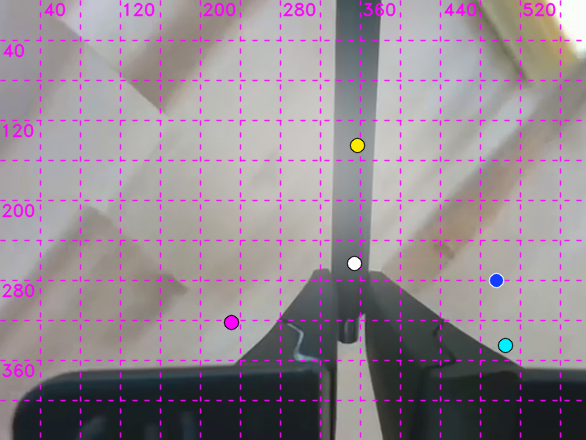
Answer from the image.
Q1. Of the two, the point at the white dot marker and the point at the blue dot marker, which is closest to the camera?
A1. the point at the white dot marker

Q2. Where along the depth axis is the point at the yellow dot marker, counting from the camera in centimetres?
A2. about 8.8 centimeters

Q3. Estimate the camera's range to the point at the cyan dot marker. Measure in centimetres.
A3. about 13.3 centimeters

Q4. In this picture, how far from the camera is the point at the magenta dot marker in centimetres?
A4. about 14.0 centimeters

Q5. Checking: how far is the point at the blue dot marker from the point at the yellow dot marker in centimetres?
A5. about 7.9 centimeters

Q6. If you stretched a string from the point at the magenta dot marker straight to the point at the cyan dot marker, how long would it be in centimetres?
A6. about 9.7 centimeters

